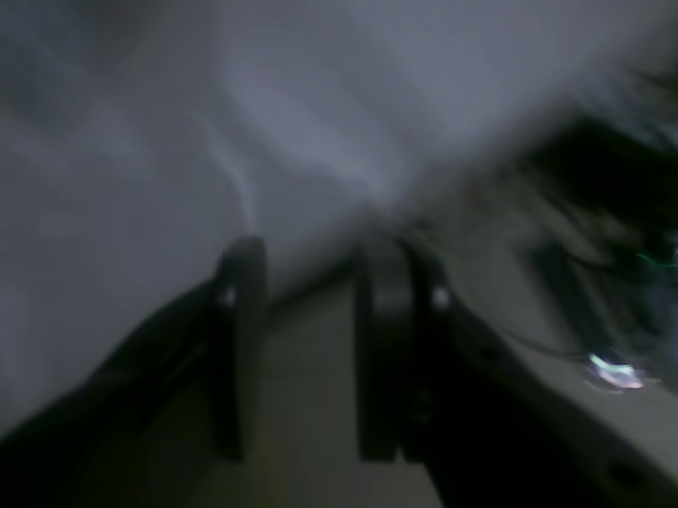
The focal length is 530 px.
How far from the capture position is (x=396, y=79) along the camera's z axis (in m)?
0.141

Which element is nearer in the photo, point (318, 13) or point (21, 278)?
point (318, 13)

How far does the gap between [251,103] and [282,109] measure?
0.035 ft

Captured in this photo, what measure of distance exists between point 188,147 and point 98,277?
62 mm

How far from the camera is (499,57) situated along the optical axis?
131 millimetres

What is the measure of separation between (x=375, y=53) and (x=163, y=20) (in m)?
0.072

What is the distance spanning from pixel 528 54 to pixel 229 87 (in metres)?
0.084

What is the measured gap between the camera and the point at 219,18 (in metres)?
0.160

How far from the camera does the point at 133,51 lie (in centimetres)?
17.4

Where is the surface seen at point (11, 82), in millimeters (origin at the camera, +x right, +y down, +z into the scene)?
(-122, -64, 197)

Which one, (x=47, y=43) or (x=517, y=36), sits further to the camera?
(x=47, y=43)

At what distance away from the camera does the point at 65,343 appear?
200 millimetres

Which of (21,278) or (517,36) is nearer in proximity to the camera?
(517,36)

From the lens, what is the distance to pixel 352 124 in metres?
0.147

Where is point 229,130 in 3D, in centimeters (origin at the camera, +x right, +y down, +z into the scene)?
(-3.3, -3.7, 16.2)

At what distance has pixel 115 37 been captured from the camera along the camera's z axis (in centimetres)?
17.6

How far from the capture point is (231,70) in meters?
0.160

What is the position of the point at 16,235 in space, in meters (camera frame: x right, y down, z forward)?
(-0.128, -0.007, 0.205)

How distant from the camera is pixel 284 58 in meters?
0.153

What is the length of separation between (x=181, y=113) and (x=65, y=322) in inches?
3.76
